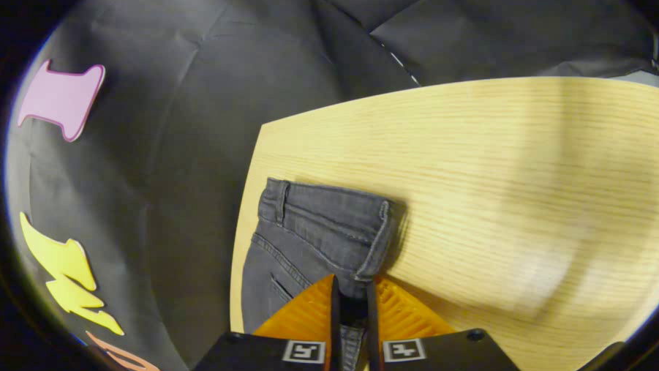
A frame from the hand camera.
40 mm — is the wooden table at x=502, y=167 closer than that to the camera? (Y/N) N
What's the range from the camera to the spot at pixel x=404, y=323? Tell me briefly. Approximately 81 mm.
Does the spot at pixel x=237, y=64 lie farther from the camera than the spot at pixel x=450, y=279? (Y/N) Y
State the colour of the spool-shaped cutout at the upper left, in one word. Pink
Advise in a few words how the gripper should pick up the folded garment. Pinch the fabric layers firmly together
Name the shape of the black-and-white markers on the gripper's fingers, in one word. Square
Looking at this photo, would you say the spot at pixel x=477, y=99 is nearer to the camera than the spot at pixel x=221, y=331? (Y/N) Y
